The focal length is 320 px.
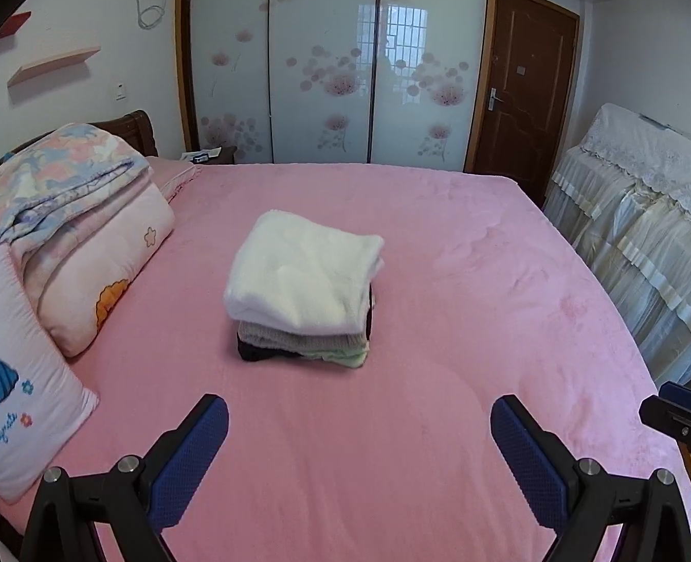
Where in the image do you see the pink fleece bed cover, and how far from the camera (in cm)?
(409, 474), 46.0 cm

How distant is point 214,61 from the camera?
1733mm

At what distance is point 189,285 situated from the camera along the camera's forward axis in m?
0.853

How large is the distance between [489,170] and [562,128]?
36.45 inches

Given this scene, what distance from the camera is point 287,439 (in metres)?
0.520

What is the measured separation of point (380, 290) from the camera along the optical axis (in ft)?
2.766

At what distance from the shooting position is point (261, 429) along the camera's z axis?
534 mm

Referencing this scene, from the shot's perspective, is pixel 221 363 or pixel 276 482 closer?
pixel 276 482

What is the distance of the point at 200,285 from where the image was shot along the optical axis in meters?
0.856

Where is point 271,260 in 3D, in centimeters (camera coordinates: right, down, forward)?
(-15.7, -4.5, 65.6)

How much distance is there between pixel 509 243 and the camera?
1036 millimetres

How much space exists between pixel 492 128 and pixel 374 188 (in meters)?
1.909

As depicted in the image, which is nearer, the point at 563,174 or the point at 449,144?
the point at 563,174

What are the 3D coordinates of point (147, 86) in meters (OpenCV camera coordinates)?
(-1.262, -1.274, 1.443)

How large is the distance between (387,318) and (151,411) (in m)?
0.593

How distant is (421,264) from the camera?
3.063 ft

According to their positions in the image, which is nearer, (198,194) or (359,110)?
(198,194)

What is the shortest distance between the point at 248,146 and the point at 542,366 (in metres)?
2.313
